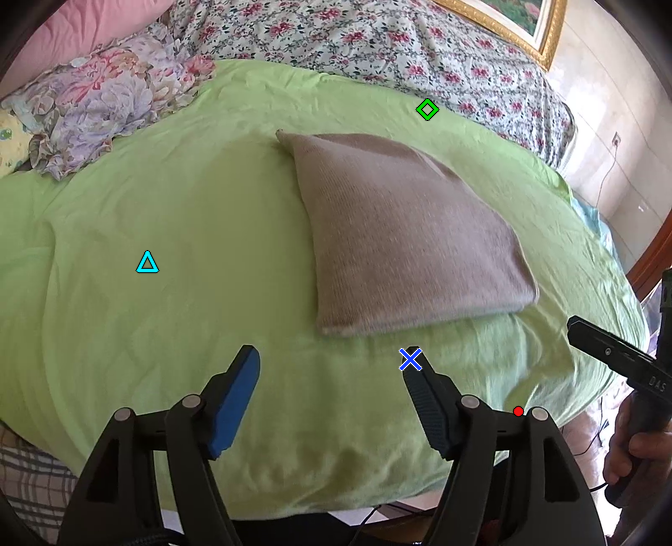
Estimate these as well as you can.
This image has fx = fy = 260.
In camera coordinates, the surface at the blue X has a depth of 10.3 cm.
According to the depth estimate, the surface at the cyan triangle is 17.4 cm from the camera.
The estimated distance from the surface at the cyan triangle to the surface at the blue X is 20.4 cm.
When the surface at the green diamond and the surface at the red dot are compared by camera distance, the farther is the surface at the green diamond.
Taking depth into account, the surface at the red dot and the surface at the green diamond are 66.8 cm apart.
